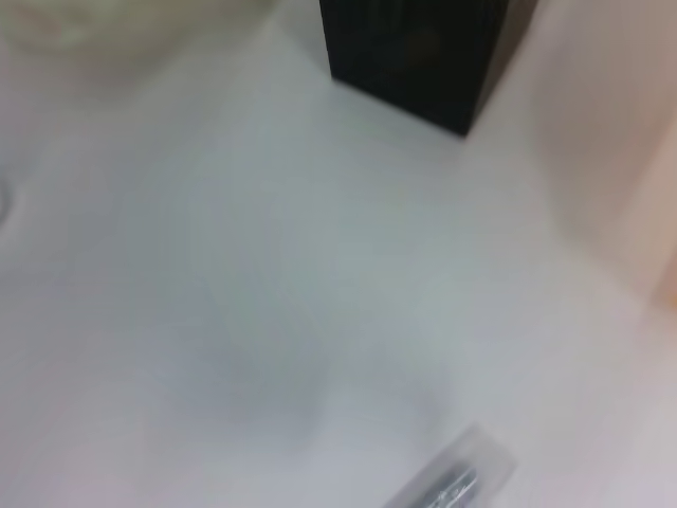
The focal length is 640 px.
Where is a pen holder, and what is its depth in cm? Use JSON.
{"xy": [413, 54], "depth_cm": 25.0}
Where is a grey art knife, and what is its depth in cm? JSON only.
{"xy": [444, 490], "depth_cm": 25.8}
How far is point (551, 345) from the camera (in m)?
0.27
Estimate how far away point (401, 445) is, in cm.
26.7
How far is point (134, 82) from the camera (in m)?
0.32
